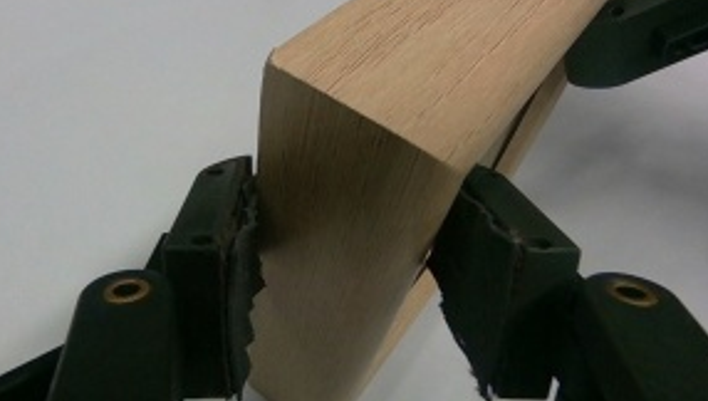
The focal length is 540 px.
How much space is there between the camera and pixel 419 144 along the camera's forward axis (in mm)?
73

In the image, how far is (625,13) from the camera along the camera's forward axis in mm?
129

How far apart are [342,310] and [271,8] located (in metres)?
0.224

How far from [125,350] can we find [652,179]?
0.261m

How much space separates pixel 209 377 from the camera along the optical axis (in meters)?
0.078

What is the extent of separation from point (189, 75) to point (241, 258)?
179mm

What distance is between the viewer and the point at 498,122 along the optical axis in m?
0.083

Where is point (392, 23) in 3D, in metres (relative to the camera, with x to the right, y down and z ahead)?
(0.006, -0.029, 0.088)

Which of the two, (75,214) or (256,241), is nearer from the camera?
(256,241)

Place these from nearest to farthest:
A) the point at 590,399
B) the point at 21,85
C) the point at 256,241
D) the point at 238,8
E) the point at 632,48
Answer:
the point at 590,399 < the point at 256,241 < the point at 632,48 < the point at 21,85 < the point at 238,8

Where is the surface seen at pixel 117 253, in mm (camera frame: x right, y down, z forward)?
(-82, 19, 179)

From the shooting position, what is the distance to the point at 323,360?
11.8cm

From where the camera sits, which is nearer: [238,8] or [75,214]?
[75,214]

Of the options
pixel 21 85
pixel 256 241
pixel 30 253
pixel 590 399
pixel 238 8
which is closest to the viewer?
pixel 590 399

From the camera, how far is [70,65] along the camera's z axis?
227 mm

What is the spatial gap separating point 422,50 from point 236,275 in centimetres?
4.5

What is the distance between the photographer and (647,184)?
0.851ft

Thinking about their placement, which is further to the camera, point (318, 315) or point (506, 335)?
point (318, 315)

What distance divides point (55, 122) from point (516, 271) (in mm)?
198

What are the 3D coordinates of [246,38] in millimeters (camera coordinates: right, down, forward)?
(-54, -81, 262)

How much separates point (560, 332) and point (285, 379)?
0.084 meters

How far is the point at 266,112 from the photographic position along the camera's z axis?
8.3cm

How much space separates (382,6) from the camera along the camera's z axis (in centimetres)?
9.1
